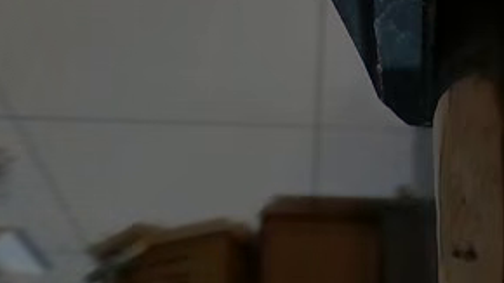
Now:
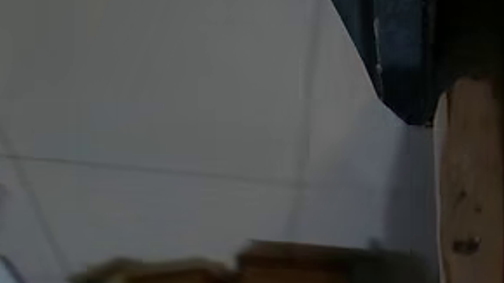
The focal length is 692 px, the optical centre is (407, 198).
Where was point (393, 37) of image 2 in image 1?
on the gripper
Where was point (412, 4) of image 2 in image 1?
on the gripper
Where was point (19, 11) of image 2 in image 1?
out of view
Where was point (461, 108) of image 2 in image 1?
on the gripper
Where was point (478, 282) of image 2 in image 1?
on the gripper
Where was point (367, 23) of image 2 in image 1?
on the gripper
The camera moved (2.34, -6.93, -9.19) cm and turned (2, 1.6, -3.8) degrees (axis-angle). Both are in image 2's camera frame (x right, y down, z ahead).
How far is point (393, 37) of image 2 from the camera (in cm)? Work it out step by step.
Match in image 1: it moves with the camera, so can't triangulate
Depth ≈ 7.2 cm
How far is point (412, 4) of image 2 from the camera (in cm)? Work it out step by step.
Match in image 1: it moves with the camera, so can't triangulate
Depth ≈ 6.9 cm
